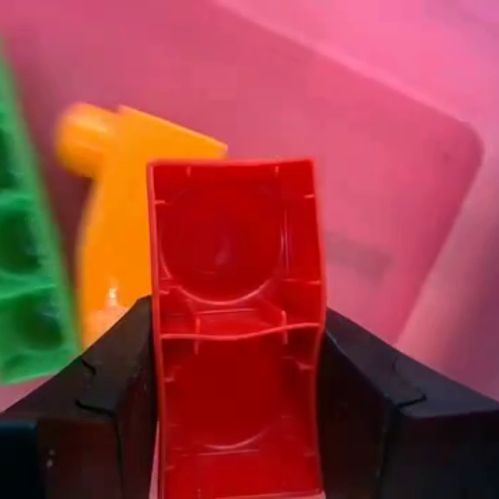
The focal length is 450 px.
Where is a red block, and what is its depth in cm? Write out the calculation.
Location: (234, 209)
Edge pixels: (154, 331), (322, 325)
Apparent size = sqrt((322 - 154)^2 + (331 - 325)^2) = 168 px
Physical size ≈ 3.1 cm
Depth = focal length * physical size / apparent size = 450 * 3.1 / 168 = 8.3 cm
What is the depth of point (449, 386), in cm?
6.5
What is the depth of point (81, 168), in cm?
16.8
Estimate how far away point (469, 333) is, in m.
0.207
